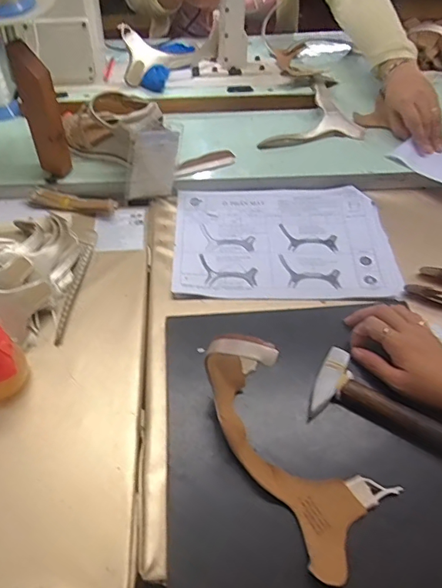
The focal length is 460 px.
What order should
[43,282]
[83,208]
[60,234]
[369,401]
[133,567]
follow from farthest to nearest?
[83,208] → [60,234] → [43,282] → [369,401] → [133,567]

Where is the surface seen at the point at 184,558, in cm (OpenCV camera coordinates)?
(-3.4, 23.5, 41.0)

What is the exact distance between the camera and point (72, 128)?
71.1 cm

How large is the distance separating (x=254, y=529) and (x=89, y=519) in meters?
0.157

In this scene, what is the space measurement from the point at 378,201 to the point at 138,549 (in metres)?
0.585

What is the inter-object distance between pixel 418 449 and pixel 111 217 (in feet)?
1.645

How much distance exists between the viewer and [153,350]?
0.556m

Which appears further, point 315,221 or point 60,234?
point 315,221

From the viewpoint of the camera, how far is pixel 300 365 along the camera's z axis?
52.4 cm

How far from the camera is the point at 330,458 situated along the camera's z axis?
0.465 metres

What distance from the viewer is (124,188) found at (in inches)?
27.64

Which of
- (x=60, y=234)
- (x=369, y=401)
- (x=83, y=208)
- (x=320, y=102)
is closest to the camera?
(x=369, y=401)

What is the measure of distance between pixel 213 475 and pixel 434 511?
20.5 centimetres

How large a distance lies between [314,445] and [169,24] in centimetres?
107.4

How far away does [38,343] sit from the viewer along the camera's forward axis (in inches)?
21.56

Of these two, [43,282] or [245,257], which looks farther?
[245,257]

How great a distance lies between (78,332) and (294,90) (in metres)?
0.583

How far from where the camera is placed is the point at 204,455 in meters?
0.463

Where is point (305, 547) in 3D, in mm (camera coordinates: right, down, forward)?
(73, 221, 411)

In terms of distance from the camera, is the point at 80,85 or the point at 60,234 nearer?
the point at 60,234

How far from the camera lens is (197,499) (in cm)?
43.9

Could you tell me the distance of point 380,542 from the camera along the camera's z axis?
0.422 meters

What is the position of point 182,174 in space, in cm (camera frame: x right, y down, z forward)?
(-6.1, -18.6, 70.7)
